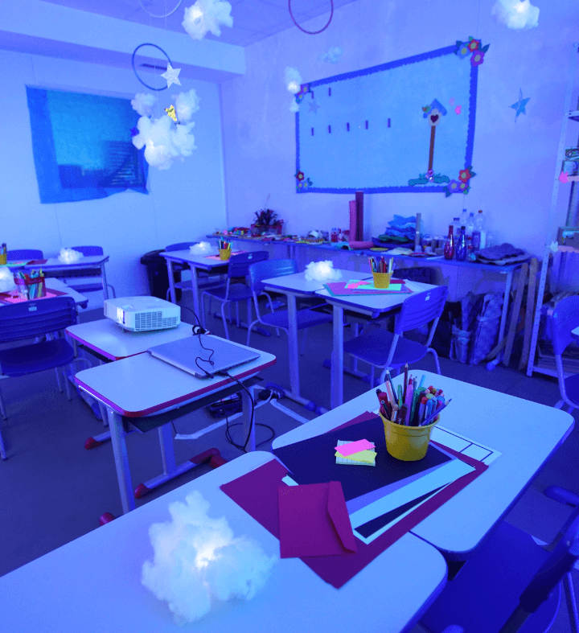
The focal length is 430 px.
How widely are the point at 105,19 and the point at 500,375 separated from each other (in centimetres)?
496

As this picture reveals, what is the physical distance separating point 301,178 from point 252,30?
5.51ft

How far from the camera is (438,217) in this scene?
3869 millimetres

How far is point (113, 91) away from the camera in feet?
16.5

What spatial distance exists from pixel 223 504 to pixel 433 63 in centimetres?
400

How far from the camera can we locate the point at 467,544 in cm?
73

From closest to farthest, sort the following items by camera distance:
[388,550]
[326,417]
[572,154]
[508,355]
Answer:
[388,550], [326,417], [572,154], [508,355]

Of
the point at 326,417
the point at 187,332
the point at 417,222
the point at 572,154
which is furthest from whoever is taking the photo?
the point at 417,222

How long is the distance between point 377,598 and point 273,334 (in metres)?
3.43

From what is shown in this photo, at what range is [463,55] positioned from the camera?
347cm

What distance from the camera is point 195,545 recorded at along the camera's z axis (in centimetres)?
69

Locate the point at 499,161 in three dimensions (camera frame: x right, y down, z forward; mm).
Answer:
(1659, -1224, 3412)

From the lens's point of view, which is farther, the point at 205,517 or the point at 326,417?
the point at 326,417

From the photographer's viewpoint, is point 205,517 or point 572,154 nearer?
point 205,517

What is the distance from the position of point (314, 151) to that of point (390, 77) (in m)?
1.12

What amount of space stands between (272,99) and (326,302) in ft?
12.1

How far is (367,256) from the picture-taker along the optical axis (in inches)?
171

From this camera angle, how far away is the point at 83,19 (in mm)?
4230

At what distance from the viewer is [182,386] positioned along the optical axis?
1.32m

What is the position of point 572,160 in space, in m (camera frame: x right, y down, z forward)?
(1.75, -0.96, 2.67)

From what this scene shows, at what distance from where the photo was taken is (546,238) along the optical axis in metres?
2.92

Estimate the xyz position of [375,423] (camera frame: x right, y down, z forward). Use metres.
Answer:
(0.22, 0.27, 1.10)

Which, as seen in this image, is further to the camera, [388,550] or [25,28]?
[25,28]
